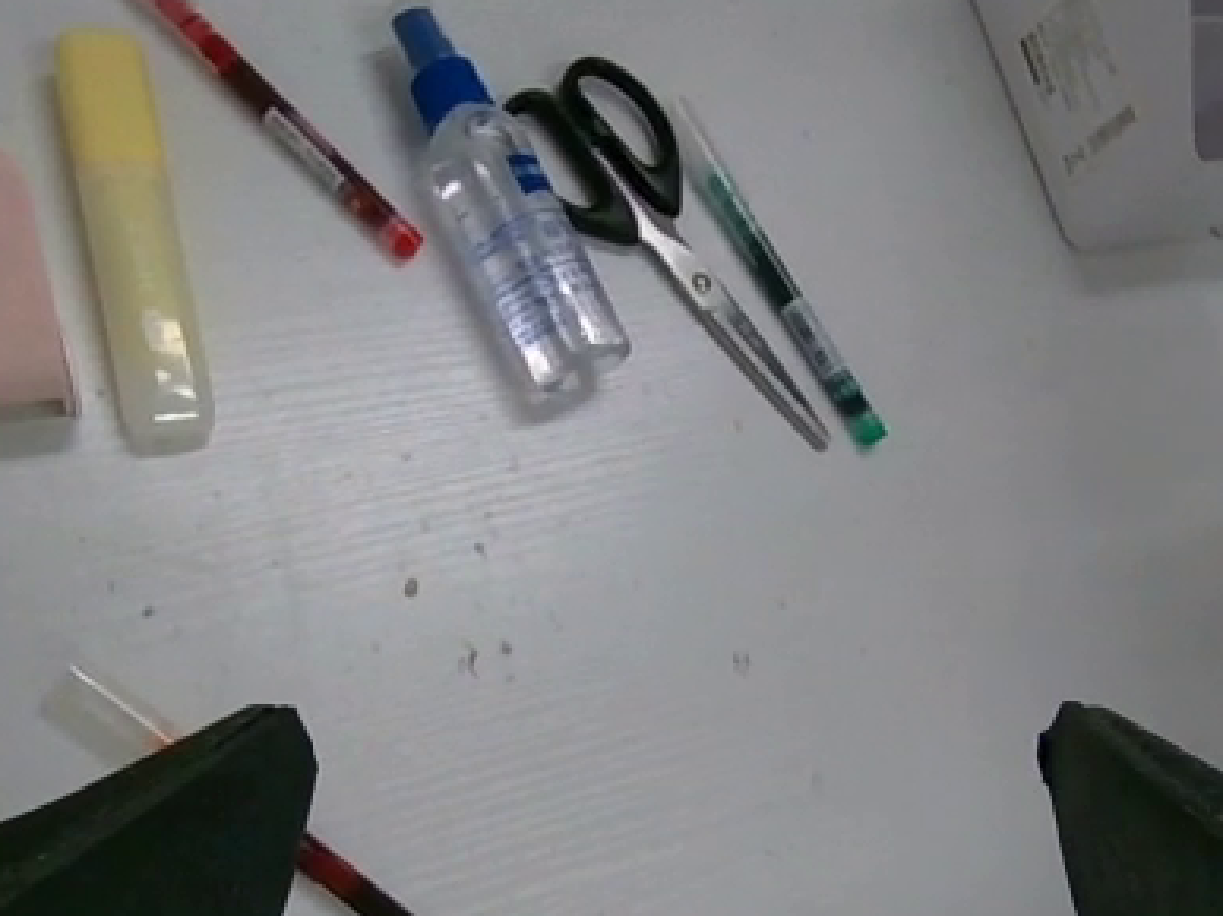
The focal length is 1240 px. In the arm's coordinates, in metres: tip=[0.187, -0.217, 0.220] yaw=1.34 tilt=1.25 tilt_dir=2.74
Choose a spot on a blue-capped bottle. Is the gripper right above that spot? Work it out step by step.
Blue-capped bottle: pixel (523, 260)
Going straight down, the gripper lands at: (363, 880)
Gap right in the image: about 0.028 m
Gap up in the image: about 0.182 m
Image right, in the arm's axes = (cos(yaw), sin(yaw)) = (cos(1.34), sin(1.34)) = (0.229, 0.973)
Image up, in the arm's axes = (-sin(yaw), cos(yaw)) = (-0.973, 0.229)
Move = gap right * image right + gap up * image up = 0.028 * (0.229, 0.973) + 0.182 * (-0.973, 0.229) = (-0.171, 0.069) m
New position = tip + move = (0.187, -0.217) + (-0.171, 0.069) = (0.016, -0.148) m
Distance to move = sqrt((-0.171)^2 + 0.069^2) = 0.184 m
Lined up (within 0.02 m)? 0.184 >= 0.02, so no
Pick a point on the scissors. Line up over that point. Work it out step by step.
Scissors: pixel (630, 206)
Going straight down, the gripper lands at: (363, 880)
Gap right in the image: about 0.068 m
Gap up in the image: about 0.226 m
Image right, in the arm's axes = (cos(yaw), sin(yaw)) = (cos(1.34), sin(1.34)) = (0.229, 0.973)
Image up, in the arm's axes = (-sin(yaw), cos(yaw)) = (-0.973, 0.229)
Move = gap right * image right + gap up * image up = 0.068 * (0.229, 0.973) + 0.226 * (-0.973, 0.229) = (-0.204, 0.118) m
New position = tip + move = (0.187, -0.217) + (-0.204, 0.118) = (-0.017, -0.099) m
Distance to move = sqrt((-0.204)^2 + 0.118^2) = 0.236 m
Lined up already (within 0.02 m)? 0.236 >= 0.02, so no
